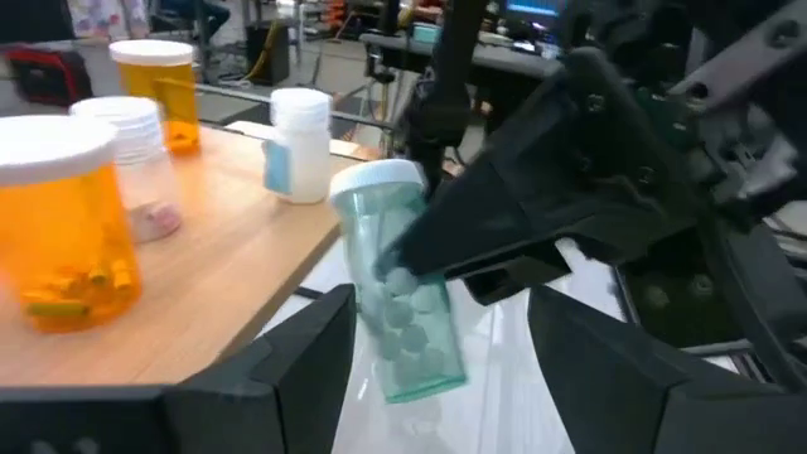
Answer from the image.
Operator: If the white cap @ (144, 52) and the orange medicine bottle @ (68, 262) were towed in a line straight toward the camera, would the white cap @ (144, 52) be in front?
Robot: No
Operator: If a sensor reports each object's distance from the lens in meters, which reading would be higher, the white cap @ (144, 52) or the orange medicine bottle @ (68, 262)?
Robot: The white cap
